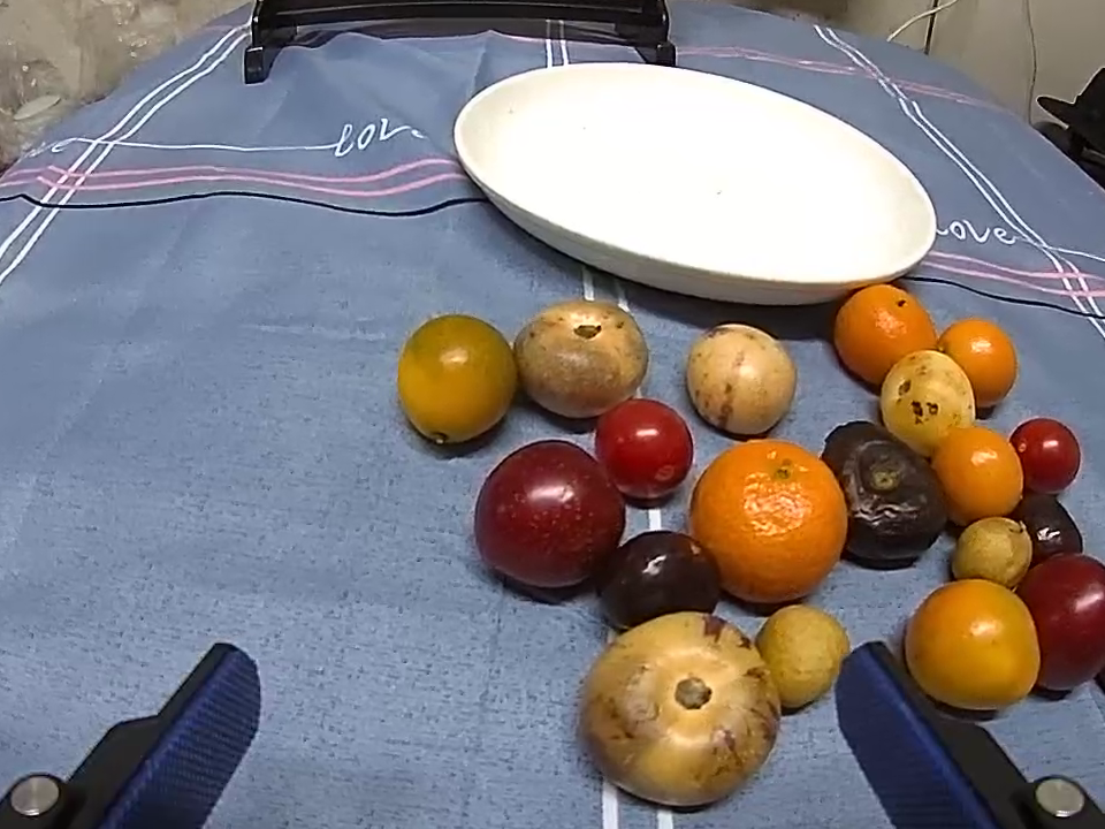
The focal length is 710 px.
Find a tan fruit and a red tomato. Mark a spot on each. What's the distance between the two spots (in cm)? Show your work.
Tan fruit: at (683, 709), depth ≈ 14.3 cm
Red tomato: at (645, 445), depth ≈ 20.4 cm
Difference across the image ≈ 5.7 cm
Depth difference = 20.4 - 14.3 = 6.1 cm
Distance = √(difference across the image² + depth difference²) = √(5.7² + 6.1²) = 8.3 cm
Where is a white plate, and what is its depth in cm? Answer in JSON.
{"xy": [702, 184], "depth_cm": 36.2}
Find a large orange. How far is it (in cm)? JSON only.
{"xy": [766, 511], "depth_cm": 17.7}
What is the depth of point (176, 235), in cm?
30.0
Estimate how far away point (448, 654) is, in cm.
17.7
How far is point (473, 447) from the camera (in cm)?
22.7
